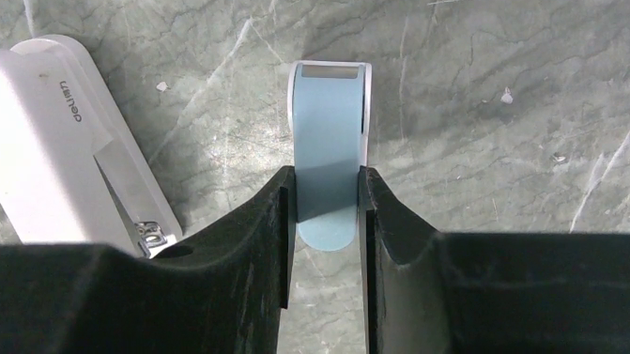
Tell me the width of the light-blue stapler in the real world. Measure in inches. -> 0.9
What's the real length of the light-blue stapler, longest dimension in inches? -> 2.6
